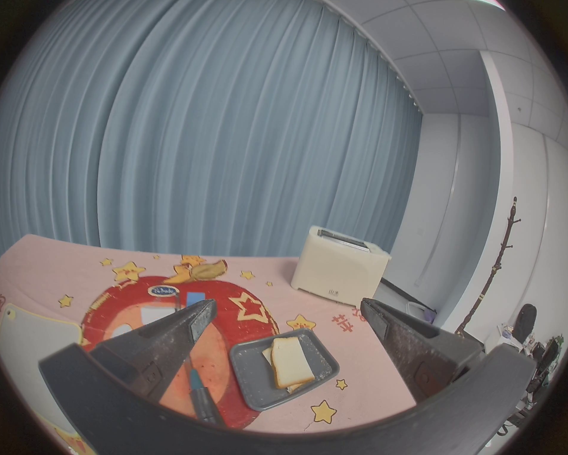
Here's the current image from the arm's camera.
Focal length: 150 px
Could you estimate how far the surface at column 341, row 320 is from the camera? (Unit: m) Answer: 0.318 m.
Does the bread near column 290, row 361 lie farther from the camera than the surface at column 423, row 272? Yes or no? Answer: No.
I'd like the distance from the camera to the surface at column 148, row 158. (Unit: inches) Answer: 24.2 in.
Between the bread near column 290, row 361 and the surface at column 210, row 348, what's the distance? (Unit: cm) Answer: 12.5 cm.
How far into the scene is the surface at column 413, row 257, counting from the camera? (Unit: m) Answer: 1.839 m.
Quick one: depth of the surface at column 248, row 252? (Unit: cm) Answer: 106.0 cm.
